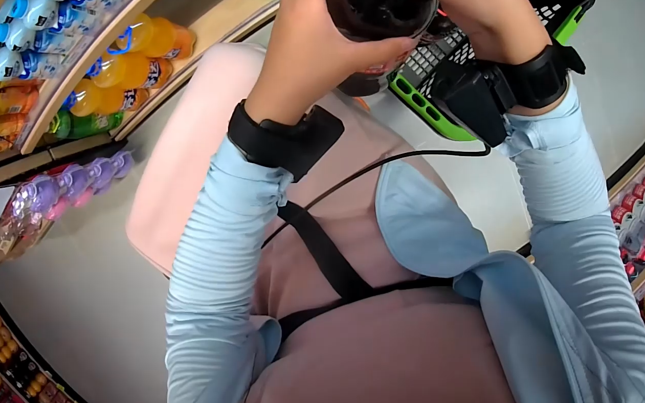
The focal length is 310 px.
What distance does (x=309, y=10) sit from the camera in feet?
0.597

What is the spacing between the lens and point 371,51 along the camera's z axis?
20.0 centimetres

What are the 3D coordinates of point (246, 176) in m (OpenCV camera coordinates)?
(-0.056, -0.019, 0.230)

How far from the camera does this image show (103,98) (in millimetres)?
616

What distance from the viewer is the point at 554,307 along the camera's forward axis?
0.481ft

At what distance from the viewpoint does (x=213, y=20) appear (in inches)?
29.97

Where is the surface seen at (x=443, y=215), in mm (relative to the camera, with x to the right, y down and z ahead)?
(154, 19, 379)

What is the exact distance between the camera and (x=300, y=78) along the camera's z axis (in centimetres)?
20.3

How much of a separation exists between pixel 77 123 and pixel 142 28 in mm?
386

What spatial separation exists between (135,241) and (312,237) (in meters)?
0.389

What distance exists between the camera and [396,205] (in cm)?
37.5

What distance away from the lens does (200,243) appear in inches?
10.23

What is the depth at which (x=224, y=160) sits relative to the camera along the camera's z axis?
0.766 ft

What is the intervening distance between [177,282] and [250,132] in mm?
158

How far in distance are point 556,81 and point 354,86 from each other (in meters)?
0.402

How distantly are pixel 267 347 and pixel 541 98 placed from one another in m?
0.378

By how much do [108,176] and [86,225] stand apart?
62.2cm

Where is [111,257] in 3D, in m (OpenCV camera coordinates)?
(-1.056, 0.289, 1.298)
